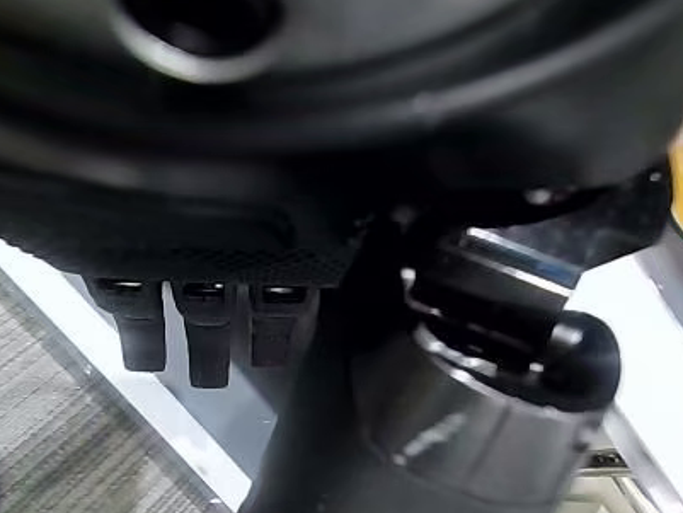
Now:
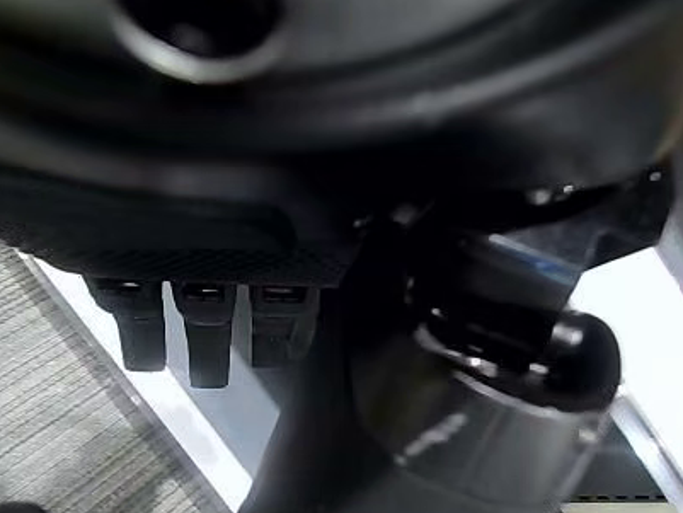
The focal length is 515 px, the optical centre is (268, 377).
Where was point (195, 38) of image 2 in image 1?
on the gripper
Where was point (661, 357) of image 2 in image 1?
hidden
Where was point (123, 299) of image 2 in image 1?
on the gripper
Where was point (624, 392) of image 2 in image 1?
hidden
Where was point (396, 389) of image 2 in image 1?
on the gripper
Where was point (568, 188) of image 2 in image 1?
on the gripper
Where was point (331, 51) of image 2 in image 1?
on the gripper
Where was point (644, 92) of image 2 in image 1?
on the gripper
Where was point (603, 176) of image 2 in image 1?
on the gripper
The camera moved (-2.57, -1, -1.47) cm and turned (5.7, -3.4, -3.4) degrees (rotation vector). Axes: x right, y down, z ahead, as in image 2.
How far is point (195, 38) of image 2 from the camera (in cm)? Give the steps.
Same point in image 1: it moves with the camera, so can't triangulate
Estimated depth ~ 4.4 cm
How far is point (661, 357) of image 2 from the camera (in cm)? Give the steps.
Same point in image 1: hidden, so can't triangulate
Estimated depth ~ 20.5 cm
